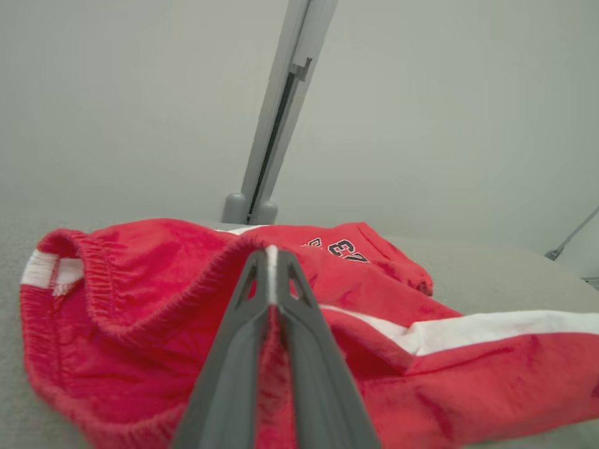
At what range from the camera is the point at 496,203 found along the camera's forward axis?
2.711 ft

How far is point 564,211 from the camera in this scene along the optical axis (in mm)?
938

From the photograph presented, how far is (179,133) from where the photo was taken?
503 mm

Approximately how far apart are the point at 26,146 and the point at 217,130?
0.967 ft

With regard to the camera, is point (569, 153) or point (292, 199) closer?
point (292, 199)

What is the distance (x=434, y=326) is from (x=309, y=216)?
1.620 feet

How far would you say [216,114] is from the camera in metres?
0.504

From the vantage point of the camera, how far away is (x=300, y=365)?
0.215 feet

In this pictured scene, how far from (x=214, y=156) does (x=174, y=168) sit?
7.3cm

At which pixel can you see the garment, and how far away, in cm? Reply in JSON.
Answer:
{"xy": [128, 312], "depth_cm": 15.4}

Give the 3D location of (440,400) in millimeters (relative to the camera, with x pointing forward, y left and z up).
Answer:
(160, -74, -93)

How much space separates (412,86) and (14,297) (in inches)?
24.22

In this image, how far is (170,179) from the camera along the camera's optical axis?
0.544 m

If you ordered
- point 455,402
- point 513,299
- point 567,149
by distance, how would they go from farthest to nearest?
1. point 567,149
2. point 513,299
3. point 455,402

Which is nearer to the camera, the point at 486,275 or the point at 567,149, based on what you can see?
the point at 486,275

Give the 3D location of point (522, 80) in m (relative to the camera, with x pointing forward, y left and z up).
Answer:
(0.620, -0.434, 0.282)

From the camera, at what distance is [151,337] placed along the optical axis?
0.135 meters

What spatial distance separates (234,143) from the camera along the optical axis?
0.544m
